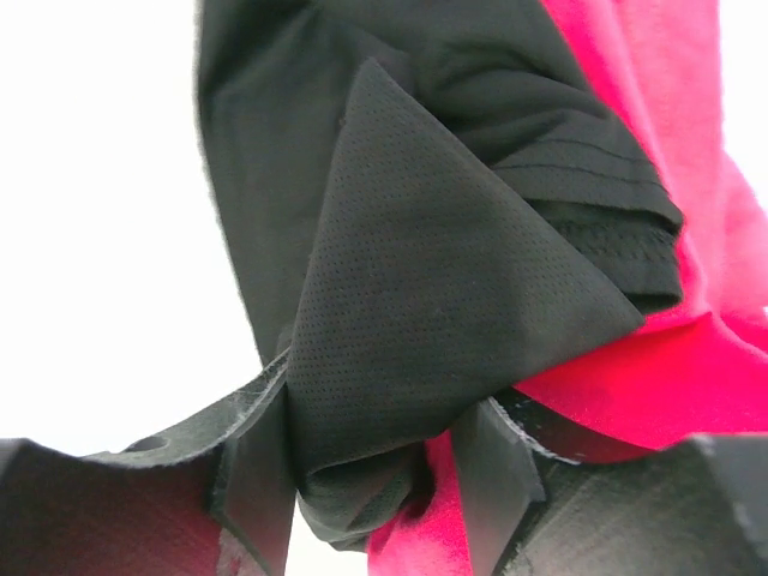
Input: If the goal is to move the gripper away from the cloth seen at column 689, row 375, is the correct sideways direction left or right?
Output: left
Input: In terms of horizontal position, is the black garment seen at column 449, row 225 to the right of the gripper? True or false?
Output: True.
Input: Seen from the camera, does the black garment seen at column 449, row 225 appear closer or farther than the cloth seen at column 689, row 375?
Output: closer
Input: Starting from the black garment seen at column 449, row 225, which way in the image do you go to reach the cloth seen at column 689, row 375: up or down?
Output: down
